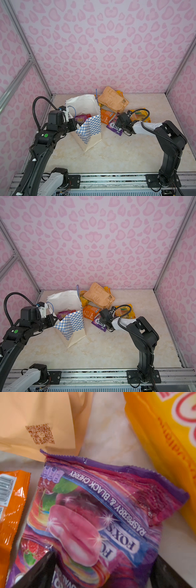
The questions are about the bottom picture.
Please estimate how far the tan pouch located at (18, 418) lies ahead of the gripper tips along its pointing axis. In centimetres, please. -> 5.4 cm
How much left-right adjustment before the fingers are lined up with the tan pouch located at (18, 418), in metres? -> left: 0.069 m
